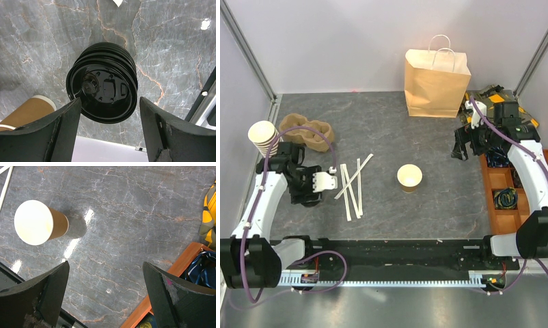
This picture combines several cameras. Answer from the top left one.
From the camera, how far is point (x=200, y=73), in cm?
21.3 centimeters

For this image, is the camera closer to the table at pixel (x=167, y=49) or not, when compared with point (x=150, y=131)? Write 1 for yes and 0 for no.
0

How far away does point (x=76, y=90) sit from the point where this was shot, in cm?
19.0 centimeters

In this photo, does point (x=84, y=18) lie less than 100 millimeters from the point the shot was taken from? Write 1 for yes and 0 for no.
0

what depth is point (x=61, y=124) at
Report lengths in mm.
93 millimeters

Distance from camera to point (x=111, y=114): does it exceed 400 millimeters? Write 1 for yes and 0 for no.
0

